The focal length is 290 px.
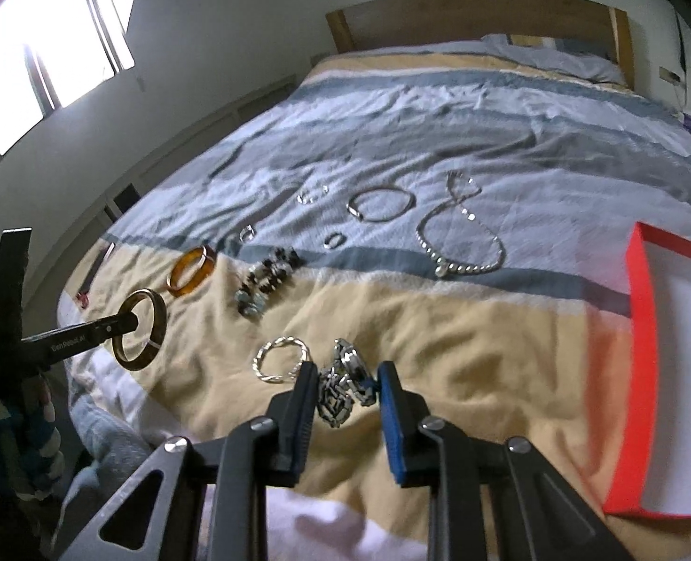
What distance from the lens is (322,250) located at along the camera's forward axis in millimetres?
263

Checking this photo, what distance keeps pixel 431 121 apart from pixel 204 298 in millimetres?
446

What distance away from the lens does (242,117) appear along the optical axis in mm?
1511

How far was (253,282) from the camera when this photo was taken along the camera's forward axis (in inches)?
10.09

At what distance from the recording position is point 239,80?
1.403 m

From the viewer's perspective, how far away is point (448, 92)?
60.1 centimetres

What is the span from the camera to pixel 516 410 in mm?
123

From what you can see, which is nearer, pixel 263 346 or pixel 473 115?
pixel 263 346

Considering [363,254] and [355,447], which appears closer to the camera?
[355,447]

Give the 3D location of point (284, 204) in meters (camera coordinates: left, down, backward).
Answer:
(0.076, -0.096, -0.347)

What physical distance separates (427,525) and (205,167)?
30.87 inches

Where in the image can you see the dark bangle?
(142, 323)

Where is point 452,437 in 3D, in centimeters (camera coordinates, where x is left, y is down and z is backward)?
(-3.0, 4.3, -6.8)

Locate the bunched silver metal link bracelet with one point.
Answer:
(343, 383)

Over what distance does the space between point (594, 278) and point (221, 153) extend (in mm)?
837

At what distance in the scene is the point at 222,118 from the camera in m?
1.394

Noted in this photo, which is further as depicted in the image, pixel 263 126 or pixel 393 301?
pixel 263 126

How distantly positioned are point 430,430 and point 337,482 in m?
0.088

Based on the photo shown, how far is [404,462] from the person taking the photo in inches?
2.55
